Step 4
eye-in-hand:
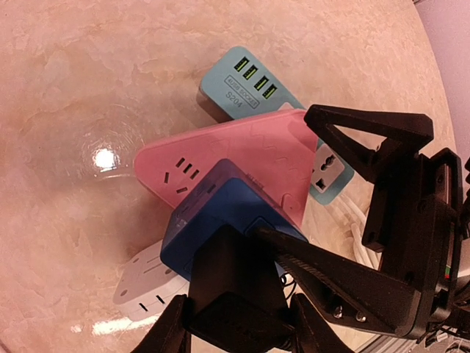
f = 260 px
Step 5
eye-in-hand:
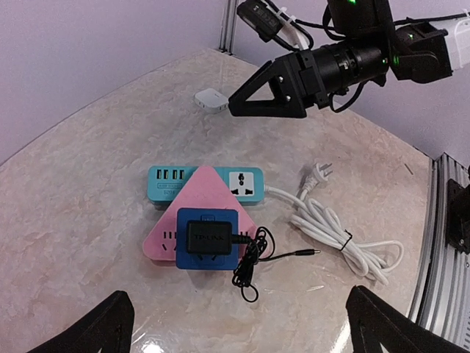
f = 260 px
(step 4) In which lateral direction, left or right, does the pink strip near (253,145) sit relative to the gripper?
Right.
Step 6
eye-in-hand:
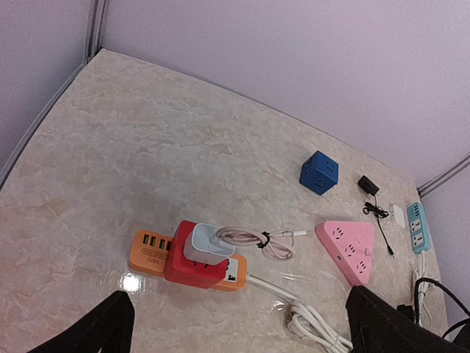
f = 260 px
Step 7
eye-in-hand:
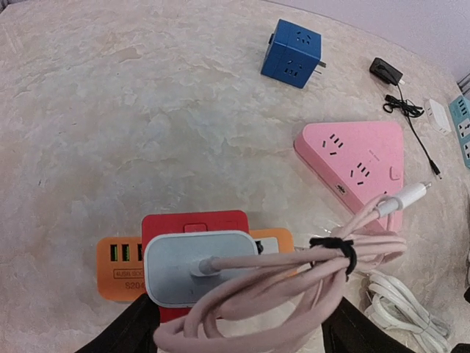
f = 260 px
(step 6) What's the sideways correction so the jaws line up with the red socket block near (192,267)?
Left by 4.6cm.
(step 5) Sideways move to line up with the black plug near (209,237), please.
Left by 2.0cm.
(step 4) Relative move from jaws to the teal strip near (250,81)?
Right by 1.1cm, then up by 6.9cm, then forward by 14.8cm.
